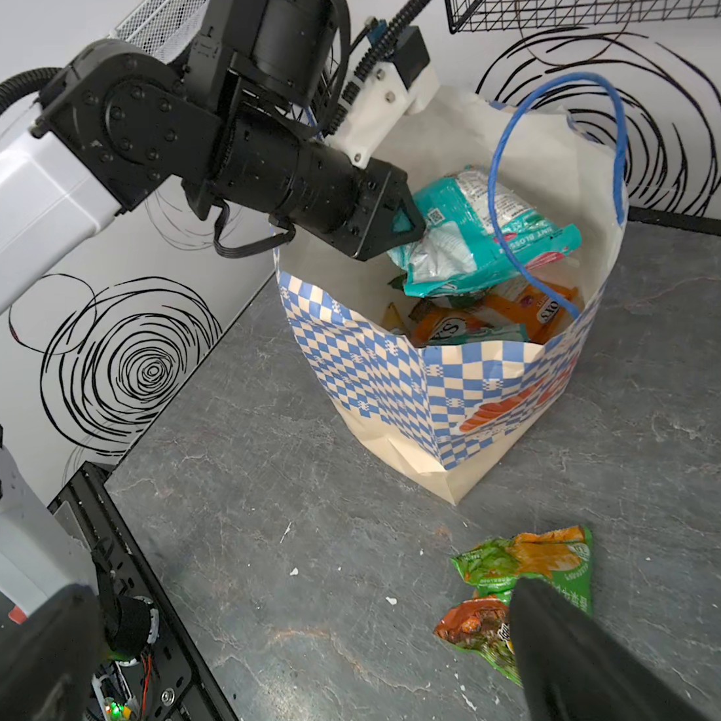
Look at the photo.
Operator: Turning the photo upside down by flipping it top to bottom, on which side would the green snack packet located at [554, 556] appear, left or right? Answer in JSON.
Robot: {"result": "right"}
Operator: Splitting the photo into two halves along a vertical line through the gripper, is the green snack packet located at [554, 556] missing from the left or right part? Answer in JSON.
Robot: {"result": "left"}
